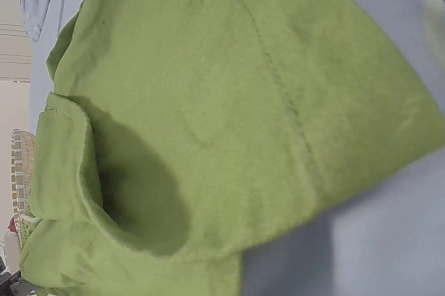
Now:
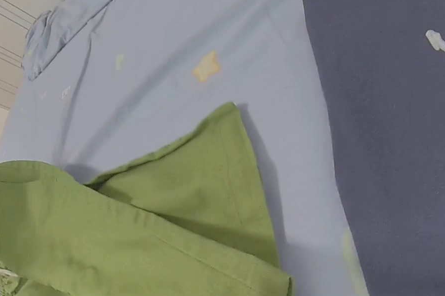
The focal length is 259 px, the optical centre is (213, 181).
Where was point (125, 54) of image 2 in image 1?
out of view
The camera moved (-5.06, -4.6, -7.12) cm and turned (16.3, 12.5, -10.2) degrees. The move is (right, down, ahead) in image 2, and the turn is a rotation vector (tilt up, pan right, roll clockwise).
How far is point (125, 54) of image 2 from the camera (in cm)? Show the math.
In image 1: out of view, so can't triangulate
Depth: about 37.7 cm
